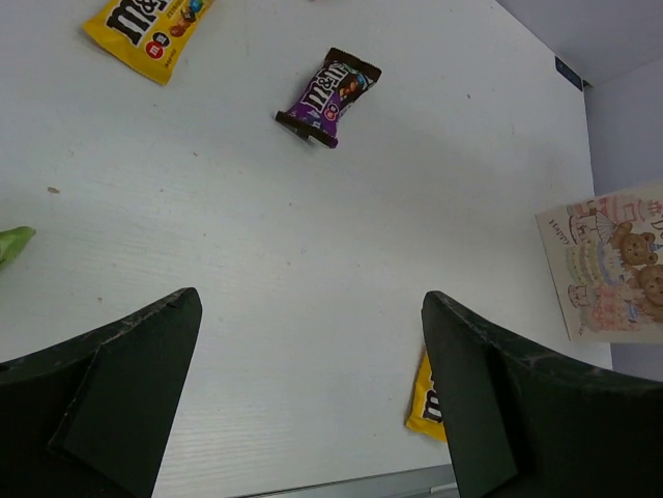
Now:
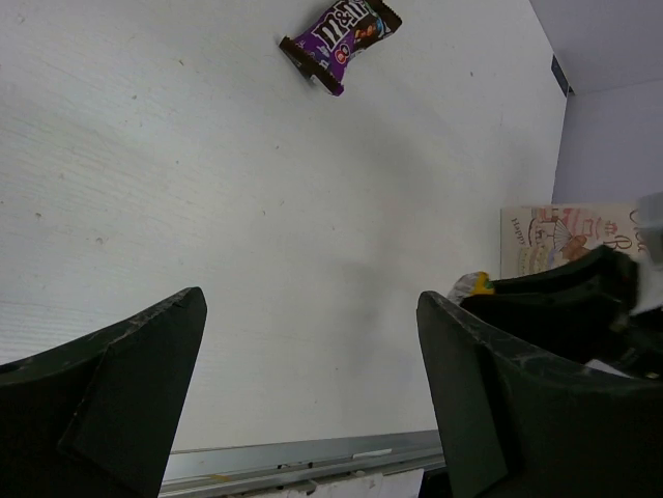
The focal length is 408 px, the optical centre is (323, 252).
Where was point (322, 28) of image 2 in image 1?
[309, 96]
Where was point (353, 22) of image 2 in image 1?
[335, 83]
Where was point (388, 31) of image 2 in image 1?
[371, 82]
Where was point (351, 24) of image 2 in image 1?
[334, 86]
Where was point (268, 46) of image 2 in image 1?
[266, 122]
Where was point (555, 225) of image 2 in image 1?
[596, 218]
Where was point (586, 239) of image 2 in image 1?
[632, 224]
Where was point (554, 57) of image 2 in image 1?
[557, 58]
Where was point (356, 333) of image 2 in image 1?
[404, 361]
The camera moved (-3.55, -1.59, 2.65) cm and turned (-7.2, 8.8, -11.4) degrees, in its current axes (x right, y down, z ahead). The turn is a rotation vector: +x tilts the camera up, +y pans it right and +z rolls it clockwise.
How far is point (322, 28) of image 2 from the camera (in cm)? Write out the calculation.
In image 1: (309, 96)
Lens distortion: small
Corrected for the turn = (309, 96) rotated by (7.2, -8.8, 11.4) degrees = (282, 26)
Shift in x = 282 - 322 = -40 px
Pixels from centre = 282 - 323 = -41 px
Depth = (focal length * move right - pixels from centre * move ahead) / shift = (408 * (-3.55) - (-41) * 2.65) / (-40) = (-1448.4 - (-108.65)) / (-40) = -1339.75 / (-40) = 33.5 cm
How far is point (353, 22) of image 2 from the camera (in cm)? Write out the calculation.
In image 1: (335, 83)
Lens distortion: small
Corrected for the turn = (335, 83) rotated by (7.2, -8.8, 11.4) degrees = (312, 19)
Shift in x = 312 - 353 = -41 px
Pixels from centre = 312 - 323 = -11 px
Depth = (focal length * move right - pixels from centre * move ahead) / shift = (408 * (-3.55) - (-11) * 2.65) / (-41) = (-1448.4 - (-29.15)) / (-41) = -1419.25 / (-41) = 34.6 cm
